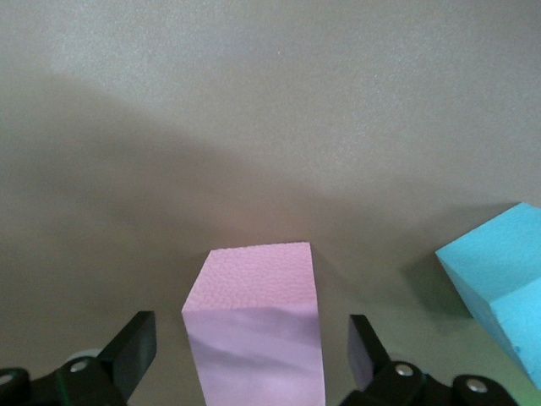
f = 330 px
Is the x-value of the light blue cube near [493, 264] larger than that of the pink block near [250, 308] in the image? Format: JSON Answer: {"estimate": "yes"}
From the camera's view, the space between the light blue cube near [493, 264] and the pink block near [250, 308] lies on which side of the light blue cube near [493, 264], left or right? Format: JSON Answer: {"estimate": "left"}
